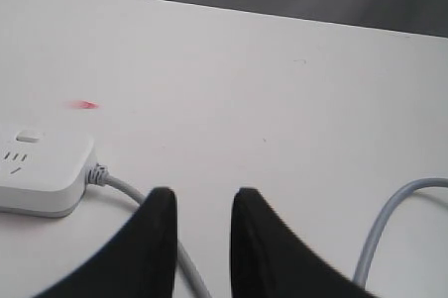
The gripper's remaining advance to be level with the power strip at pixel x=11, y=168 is 8 inches.
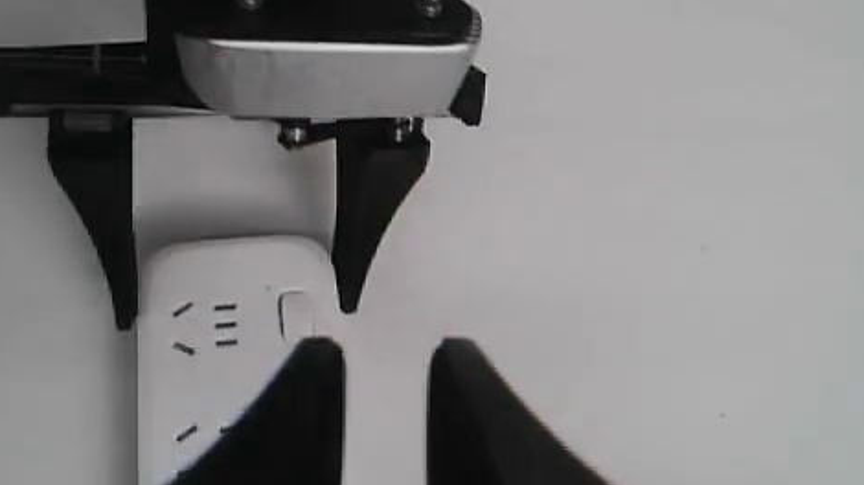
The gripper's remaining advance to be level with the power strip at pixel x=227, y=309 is 7 inches.
